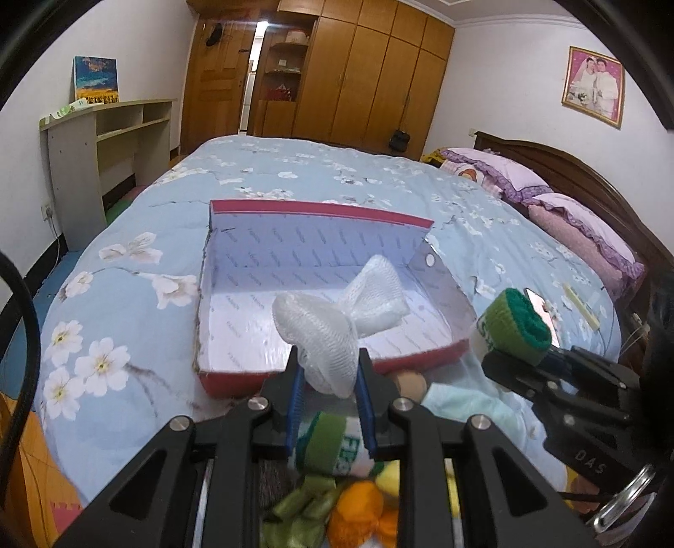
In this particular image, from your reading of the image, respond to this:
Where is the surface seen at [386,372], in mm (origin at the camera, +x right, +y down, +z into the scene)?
(52, 72, 207)

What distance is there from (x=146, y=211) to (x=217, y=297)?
277mm

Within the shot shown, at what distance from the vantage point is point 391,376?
0.21 m

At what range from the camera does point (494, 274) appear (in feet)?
1.46

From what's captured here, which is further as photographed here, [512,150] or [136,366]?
[512,150]

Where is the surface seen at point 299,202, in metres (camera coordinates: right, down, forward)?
(-0.028, -0.089, 0.262)

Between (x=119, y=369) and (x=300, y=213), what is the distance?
243 mm

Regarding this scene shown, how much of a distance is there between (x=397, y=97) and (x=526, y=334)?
10.697 feet

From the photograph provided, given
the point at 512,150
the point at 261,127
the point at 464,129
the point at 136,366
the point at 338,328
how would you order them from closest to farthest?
1. the point at 338,328
2. the point at 136,366
3. the point at 512,150
4. the point at 464,129
5. the point at 261,127

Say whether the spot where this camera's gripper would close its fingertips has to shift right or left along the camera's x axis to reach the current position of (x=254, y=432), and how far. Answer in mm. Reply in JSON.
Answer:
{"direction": "left", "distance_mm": 22}

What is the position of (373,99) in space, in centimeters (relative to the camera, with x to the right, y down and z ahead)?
(55.5, -214.7, 234.5)

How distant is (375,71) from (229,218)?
3.06 m

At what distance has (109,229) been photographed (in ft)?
1.03

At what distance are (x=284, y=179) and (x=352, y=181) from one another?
0.22m

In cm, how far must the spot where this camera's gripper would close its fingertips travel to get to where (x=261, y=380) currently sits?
7.0

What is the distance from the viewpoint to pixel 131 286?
0.23 meters

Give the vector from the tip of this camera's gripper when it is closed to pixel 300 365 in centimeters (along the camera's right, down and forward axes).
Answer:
(-1.0, -0.3, -3.0)

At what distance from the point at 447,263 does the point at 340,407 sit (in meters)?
0.34

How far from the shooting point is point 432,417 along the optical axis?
0.07 m

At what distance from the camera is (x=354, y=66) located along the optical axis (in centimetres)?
204.6

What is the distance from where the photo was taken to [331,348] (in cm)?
9.7

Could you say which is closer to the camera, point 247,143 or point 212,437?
point 212,437

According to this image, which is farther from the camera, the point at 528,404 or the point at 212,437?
the point at 528,404

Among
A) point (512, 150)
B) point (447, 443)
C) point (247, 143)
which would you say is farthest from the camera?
point (512, 150)

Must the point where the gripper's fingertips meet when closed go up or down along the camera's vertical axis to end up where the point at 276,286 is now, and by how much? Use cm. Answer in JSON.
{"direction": "up", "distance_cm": 3.6}

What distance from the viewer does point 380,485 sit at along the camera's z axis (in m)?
0.13

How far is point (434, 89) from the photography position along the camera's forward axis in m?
2.28
